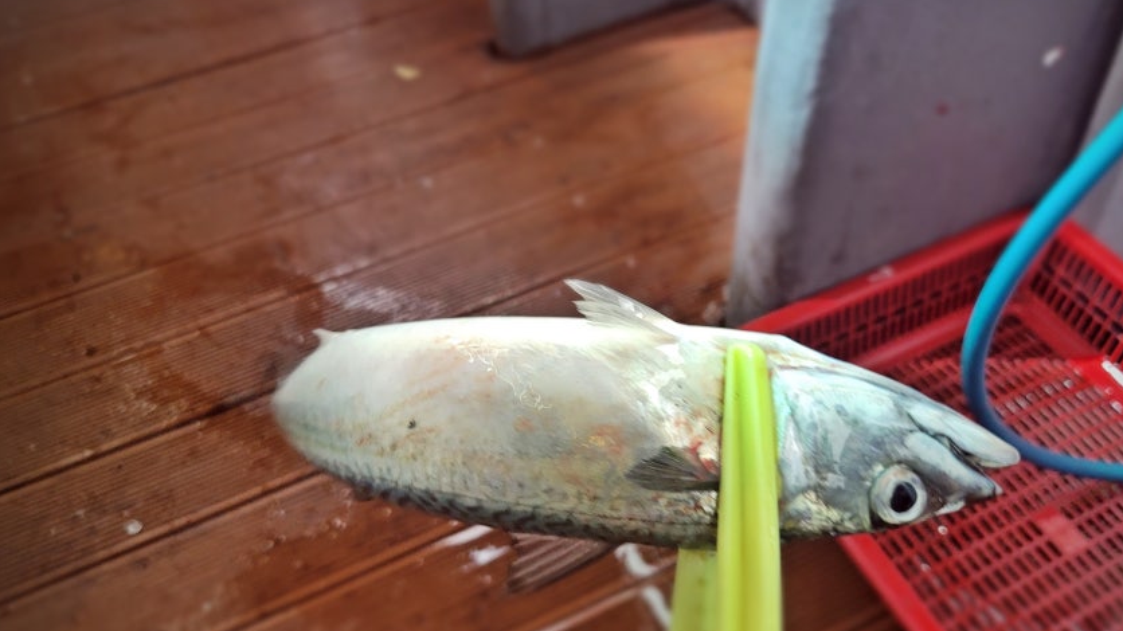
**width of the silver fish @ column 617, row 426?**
roughly 7.7 centimetres

